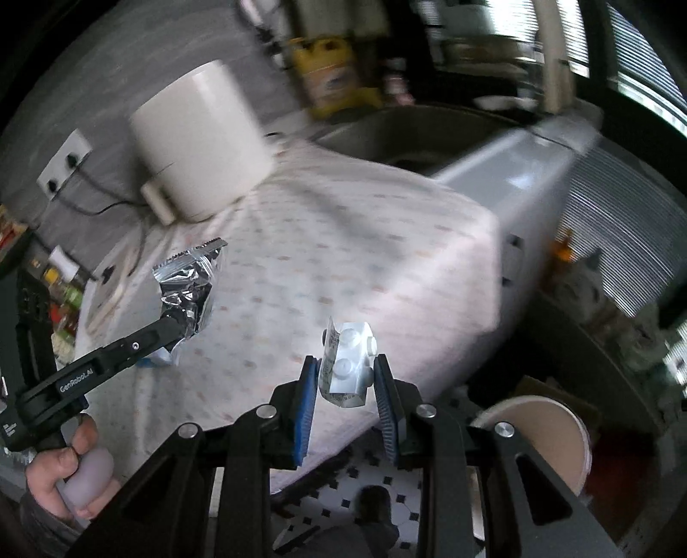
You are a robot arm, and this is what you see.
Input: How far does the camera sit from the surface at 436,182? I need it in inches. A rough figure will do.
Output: 11 in, roughly.
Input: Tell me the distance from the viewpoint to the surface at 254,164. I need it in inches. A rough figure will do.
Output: Close to 16 in.
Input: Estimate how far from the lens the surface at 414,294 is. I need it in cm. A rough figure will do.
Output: The depth is 23 cm.
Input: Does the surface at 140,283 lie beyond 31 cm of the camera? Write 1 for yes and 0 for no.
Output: 1
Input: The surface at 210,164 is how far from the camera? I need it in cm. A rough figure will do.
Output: I'd estimate 35 cm.
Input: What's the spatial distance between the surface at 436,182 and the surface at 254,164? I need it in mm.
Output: About 301 mm apart.
